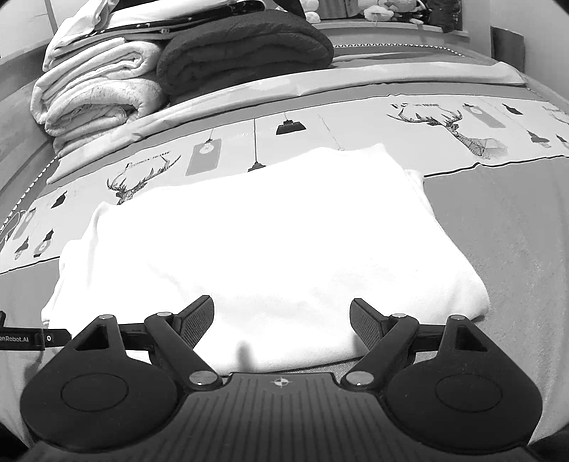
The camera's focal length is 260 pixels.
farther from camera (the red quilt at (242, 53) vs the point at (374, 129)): The red quilt at (242, 53).
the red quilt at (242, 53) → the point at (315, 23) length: 0.640m.
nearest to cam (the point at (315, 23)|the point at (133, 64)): The point at (133, 64).
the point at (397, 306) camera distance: 0.199m.
